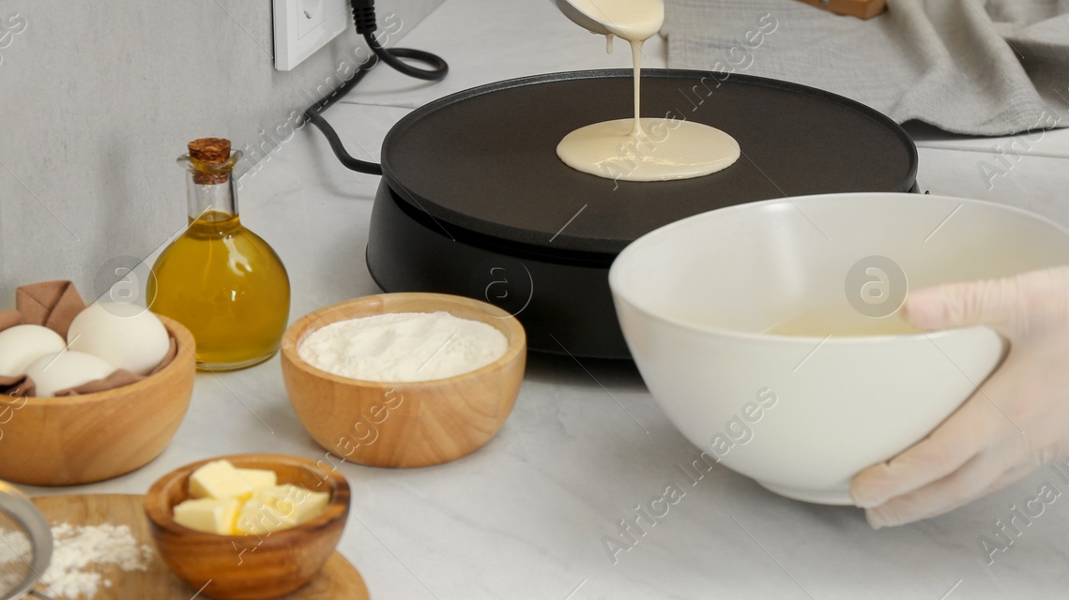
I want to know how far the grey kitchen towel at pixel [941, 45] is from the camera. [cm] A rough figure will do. 163 centimeters
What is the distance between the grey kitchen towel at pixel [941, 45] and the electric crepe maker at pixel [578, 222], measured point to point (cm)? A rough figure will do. 59 centimeters
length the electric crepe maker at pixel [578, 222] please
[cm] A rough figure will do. 30 centimeters
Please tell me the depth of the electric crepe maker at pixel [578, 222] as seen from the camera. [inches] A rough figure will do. 44 inches
